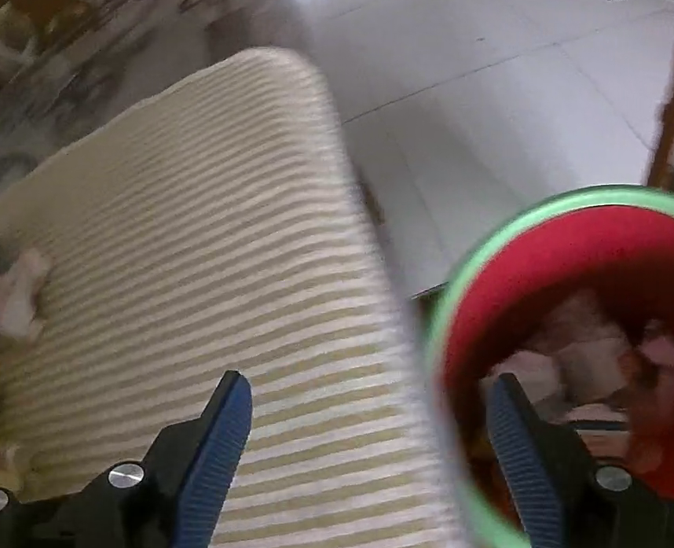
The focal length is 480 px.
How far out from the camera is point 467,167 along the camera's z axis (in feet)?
3.740

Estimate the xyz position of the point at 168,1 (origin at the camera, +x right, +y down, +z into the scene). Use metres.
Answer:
(-0.209, -0.326, 0.493)

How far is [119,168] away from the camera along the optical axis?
349mm

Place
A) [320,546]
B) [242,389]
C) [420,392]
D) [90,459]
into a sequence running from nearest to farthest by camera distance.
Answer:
[242,389] < [320,546] < [420,392] < [90,459]

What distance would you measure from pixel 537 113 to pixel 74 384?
1.218m

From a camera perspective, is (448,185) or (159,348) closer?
(159,348)

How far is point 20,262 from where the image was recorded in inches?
11.85

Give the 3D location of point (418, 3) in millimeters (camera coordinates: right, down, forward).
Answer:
(281, -974, 1529)

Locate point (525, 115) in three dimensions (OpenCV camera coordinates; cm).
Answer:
(49.2, -41.7, 115.1)

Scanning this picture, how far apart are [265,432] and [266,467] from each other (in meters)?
0.017

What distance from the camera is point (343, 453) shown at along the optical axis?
19.5 cm

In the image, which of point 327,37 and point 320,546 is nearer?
point 320,546

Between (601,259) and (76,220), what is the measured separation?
408mm

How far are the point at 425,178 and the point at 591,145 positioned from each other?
0.433m

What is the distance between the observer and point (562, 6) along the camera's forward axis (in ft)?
4.276

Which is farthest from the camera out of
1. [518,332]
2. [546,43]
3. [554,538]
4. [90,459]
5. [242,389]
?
[546,43]

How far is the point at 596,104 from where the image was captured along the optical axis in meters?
1.093

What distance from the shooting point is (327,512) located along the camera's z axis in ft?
0.606

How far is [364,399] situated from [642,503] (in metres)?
0.147

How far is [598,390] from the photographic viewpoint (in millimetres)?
333

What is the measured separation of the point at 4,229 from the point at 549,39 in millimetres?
1463

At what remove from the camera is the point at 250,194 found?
0.280 meters

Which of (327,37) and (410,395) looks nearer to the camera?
(410,395)
